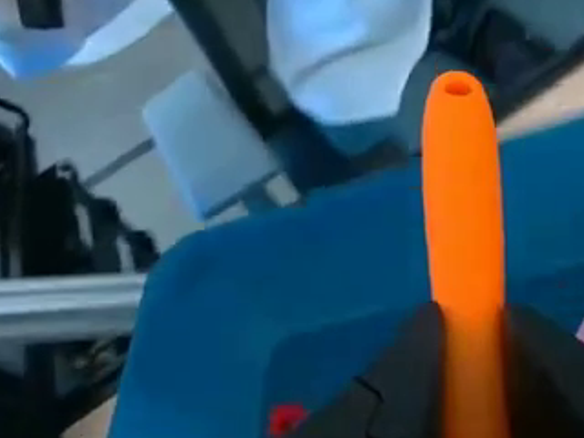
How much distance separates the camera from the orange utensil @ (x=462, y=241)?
3.8 inches

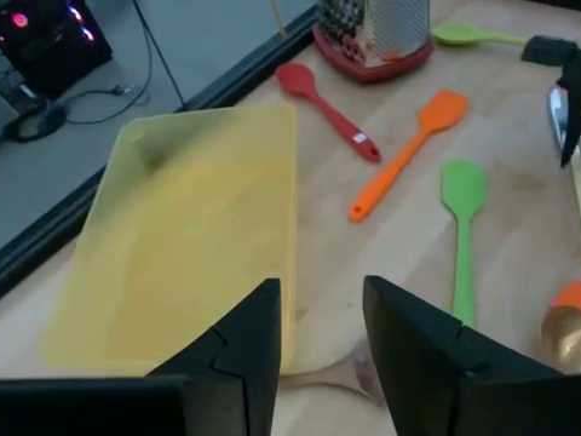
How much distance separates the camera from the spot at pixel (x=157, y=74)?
83.2 inches

